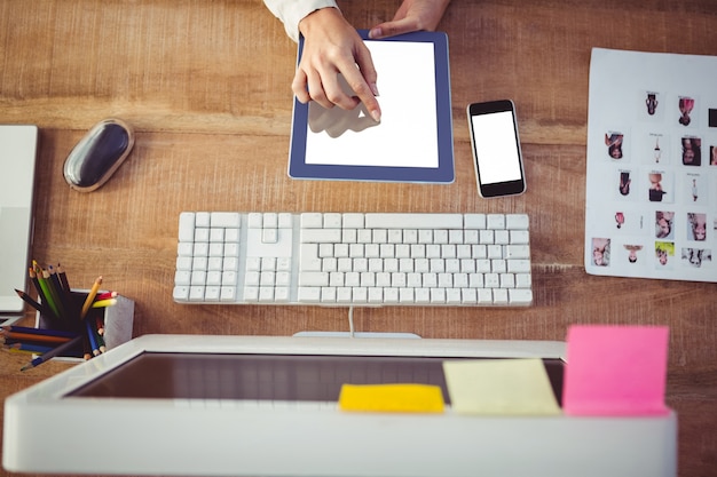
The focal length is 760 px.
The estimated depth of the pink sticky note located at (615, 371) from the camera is 55 cm.
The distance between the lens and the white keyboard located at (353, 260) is 86 cm.
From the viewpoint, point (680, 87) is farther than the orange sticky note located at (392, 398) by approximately 34 cm.
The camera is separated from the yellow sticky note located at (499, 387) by 58 cm.
